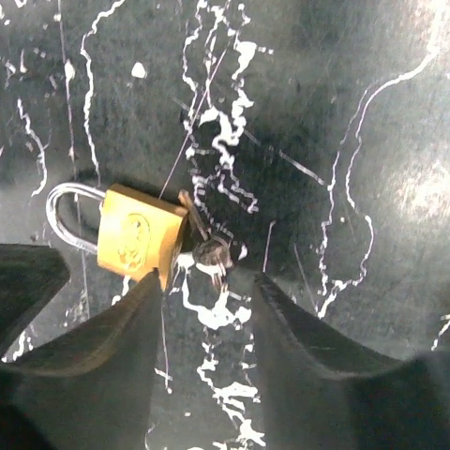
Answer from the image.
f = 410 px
1. In gripper-forward terms, how far away is the brass padlock from the tips?
0.7 inches
2. Does reaching the brass padlock mean moving the hand left or right?
(A) left (B) right
A
